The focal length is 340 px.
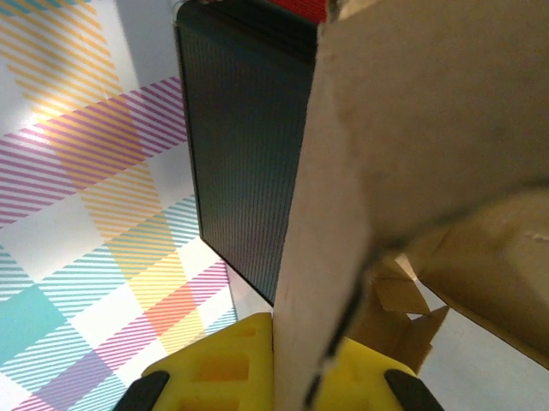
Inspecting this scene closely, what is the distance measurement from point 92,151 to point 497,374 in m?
0.451

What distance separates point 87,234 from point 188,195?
0.478ft

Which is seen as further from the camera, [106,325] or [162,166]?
[106,325]

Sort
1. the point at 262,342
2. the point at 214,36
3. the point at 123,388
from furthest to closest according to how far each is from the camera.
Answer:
the point at 123,388 > the point at 214,36 > the point at 262,342

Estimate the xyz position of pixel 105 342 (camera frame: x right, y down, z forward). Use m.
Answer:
(-0.259, 0.212, 0.523)

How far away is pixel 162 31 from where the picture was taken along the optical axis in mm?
362

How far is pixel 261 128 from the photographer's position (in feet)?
0.790

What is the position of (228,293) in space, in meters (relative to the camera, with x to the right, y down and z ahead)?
(-0.089, 0.185, 0.718)

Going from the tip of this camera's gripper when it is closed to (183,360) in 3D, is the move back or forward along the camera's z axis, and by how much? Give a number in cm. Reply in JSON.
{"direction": "back", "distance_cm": 2.5}

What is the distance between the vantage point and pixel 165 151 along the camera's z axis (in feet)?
1.434

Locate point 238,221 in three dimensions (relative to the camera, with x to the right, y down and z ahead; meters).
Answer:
(-0.032, 0.015, 0.346)

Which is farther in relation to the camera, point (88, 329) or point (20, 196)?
point (88, 329)

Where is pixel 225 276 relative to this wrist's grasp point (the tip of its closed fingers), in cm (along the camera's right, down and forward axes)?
(-9.3, 10.6, 58.5)

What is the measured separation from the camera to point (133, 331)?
1.835 ft

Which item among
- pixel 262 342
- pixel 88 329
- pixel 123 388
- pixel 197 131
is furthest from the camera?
pixel 123 388

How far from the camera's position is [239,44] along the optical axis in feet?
0.704

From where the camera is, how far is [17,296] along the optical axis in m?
0.387

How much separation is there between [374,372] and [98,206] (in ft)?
1.363

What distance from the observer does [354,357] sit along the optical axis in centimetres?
6.8

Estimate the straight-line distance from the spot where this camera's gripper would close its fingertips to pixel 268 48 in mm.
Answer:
172

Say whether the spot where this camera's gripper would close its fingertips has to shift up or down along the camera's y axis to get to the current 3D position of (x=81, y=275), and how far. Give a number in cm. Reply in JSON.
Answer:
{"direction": "down", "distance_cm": 5.4}

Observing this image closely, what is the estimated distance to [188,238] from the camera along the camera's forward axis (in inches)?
21.61

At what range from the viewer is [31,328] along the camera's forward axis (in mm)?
419

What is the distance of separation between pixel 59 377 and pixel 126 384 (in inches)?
5.96

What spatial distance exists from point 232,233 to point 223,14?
0.215 metres

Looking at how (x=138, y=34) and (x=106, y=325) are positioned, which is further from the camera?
(x=106, y=325)

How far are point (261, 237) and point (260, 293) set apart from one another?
0.344 feet
